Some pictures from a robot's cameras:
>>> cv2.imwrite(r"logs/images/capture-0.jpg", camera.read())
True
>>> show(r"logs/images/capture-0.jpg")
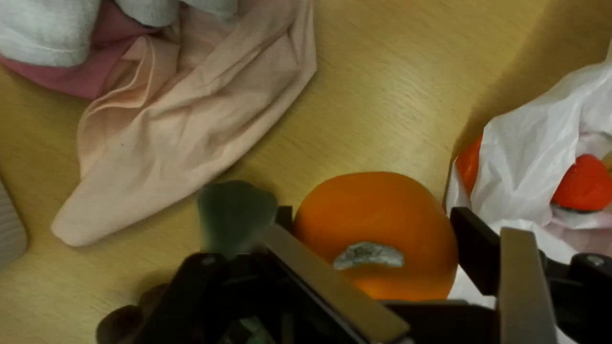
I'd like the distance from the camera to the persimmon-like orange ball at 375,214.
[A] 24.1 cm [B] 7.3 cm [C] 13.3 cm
C
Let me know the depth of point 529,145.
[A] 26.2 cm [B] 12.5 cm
A
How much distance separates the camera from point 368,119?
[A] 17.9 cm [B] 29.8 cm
B
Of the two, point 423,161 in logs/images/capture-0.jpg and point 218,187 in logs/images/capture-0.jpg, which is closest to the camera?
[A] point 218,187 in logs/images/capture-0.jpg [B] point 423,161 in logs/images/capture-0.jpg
A
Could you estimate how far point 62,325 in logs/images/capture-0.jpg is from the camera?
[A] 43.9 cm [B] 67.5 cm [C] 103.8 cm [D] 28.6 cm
D
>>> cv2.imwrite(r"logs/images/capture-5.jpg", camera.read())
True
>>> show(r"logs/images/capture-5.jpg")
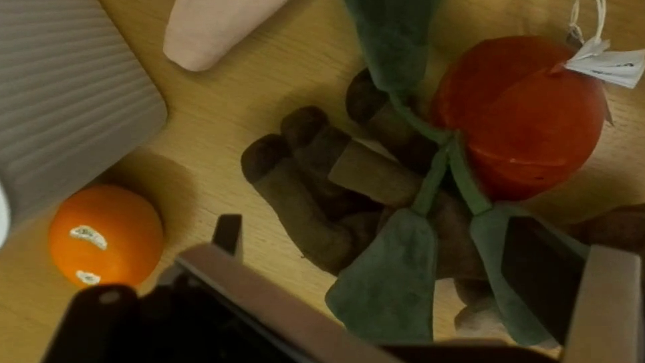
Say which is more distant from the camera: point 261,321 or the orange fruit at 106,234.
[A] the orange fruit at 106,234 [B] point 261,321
A
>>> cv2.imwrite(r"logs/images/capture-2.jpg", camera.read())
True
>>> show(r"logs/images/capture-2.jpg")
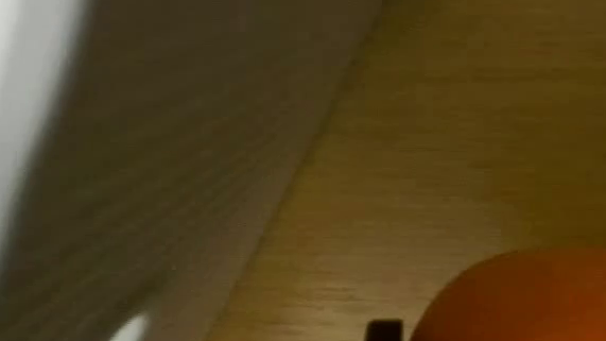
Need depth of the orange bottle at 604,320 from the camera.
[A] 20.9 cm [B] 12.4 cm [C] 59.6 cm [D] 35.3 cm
B
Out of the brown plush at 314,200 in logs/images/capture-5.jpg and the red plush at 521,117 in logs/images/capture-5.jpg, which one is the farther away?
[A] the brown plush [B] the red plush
A
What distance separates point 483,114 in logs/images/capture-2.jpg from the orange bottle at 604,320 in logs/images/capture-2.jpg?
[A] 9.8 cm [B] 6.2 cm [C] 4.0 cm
A
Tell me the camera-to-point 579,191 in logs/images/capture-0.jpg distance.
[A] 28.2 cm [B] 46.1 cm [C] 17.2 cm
A
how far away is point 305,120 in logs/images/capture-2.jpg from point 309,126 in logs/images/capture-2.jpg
1.0 cm
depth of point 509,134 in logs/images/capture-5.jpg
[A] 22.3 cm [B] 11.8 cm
A
